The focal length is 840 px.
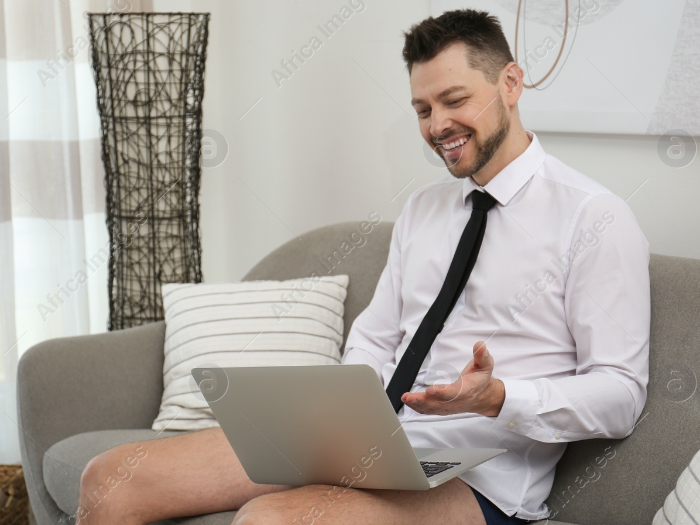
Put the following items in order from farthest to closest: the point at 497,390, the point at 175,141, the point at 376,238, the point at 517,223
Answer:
1. the point at 175,141
2. the point at 376,238
3. the point at 517,223
4. the point at 497,390

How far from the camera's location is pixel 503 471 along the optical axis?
1.42m

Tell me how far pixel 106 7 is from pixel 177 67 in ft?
1.61

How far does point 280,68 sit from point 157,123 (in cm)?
49

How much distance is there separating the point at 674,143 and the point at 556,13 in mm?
430

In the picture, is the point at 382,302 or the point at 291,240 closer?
the point at 382,302

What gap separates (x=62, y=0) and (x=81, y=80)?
26 cm

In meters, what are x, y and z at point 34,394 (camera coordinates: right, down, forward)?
(-0.72, 0.30, 1.90)

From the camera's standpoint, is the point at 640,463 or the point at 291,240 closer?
the point at 640,463

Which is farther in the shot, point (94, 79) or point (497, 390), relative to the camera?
point (94, 79)

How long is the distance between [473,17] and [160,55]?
48.0 inches

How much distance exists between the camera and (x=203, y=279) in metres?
3.15

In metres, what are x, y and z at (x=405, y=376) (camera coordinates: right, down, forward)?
(0.11, 0.22, 1.60)

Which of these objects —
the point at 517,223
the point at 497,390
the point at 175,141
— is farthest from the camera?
the point at 175,141

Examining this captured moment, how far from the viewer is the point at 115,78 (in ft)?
8.43

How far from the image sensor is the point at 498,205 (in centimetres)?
161

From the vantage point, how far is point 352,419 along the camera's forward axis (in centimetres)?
119

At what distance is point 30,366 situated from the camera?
75.2 inches

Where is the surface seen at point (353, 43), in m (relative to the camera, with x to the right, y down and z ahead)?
(0.01, -0.67, 2.55)

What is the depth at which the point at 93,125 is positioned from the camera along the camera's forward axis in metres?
2.89

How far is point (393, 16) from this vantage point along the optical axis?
2408 millimetres

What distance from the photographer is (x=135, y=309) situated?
2721 mm

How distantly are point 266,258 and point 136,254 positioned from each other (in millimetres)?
582
